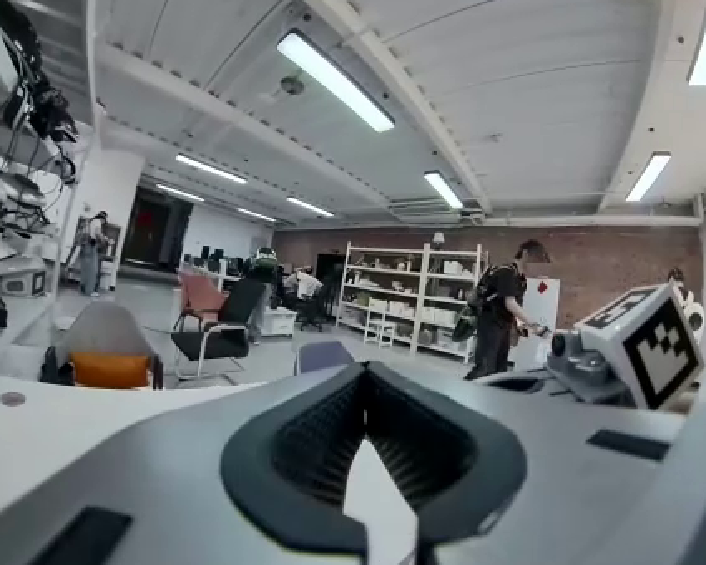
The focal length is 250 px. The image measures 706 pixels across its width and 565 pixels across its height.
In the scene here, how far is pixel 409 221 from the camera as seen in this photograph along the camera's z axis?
5.00m

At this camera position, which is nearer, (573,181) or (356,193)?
(573,181)

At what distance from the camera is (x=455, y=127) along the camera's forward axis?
7.500ft

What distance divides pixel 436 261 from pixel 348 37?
4.04 metres

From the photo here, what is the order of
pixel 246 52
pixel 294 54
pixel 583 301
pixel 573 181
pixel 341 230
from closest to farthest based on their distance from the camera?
pixel 294 54 < pixel 246 52 < pixel 573 181 < pixel 583 301 < pixel 341 230

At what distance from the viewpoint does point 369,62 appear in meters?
1.39

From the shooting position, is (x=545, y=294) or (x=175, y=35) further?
(x=545, y=294)

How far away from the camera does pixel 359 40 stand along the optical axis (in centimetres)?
119.9

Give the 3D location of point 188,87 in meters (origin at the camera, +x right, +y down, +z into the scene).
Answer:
(-1.865, -2.071, 1.951)

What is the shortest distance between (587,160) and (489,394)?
387.3cm

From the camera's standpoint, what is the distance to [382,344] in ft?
15.30

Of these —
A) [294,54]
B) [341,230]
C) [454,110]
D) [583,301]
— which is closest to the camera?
[294,54]

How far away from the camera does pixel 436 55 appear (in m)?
1.41

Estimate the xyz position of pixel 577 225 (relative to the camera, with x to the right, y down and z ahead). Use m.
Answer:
(3.854, -0.825, 3.350)

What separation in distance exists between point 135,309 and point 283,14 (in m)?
4.33

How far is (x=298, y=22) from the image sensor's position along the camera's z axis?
4.041 ft

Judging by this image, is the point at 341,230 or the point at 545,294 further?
the point at 341,230

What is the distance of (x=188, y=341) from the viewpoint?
1.79 meters

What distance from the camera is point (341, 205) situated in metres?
5.21

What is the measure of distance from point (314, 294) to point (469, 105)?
4.23m

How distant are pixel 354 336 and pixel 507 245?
337.9 cm

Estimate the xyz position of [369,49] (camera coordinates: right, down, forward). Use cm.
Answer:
(11.1, -158.8, 126.3)

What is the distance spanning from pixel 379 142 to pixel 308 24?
70.23 inches
